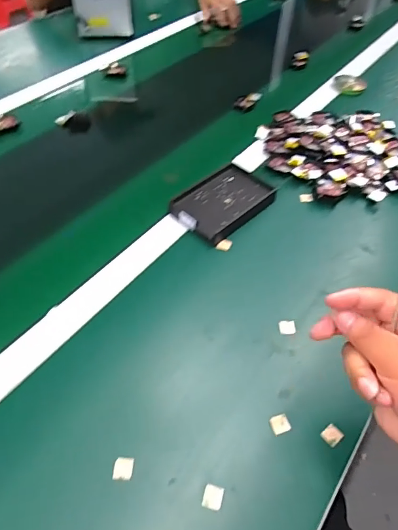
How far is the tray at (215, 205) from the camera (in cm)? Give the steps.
Opposite edges: (192, 230), (259, 179)
True size: about 12.1 cm
Size in pixels = sqrt((259 - 192)^2 + (230 - 179)^2) = 84 px
Focal length: about 420 px
Depth = focal length * true size / size in pixels = 420 * 12.1 / 84 = 60.5 cm
